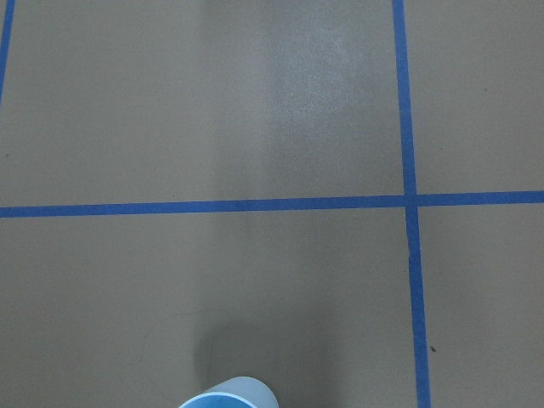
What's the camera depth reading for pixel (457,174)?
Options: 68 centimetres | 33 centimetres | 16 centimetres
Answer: 33 centimetres
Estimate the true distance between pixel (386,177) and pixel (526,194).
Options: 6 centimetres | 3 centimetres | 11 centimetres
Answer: 11 centimetres
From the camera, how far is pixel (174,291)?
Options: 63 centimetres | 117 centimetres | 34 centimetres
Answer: 34 centimetres
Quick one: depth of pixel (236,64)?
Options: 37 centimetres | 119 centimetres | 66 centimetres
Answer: 37 centimetres
